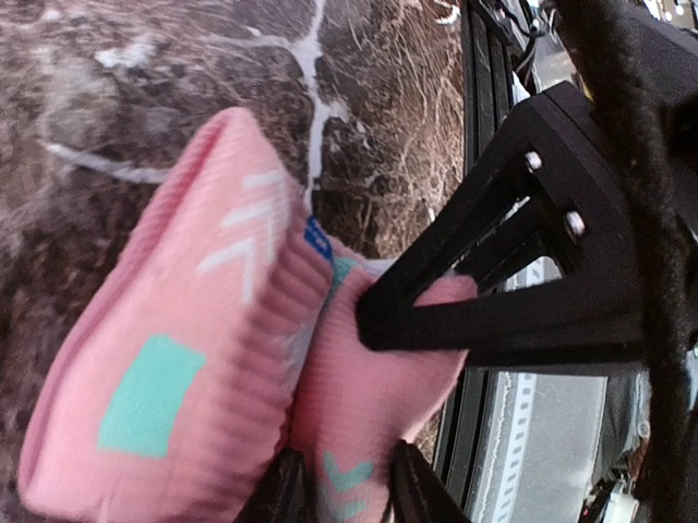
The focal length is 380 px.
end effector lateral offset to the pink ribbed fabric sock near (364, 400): Right 4 mm
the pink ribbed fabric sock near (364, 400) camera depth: 89 mm
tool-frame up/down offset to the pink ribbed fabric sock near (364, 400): Up 17 mm
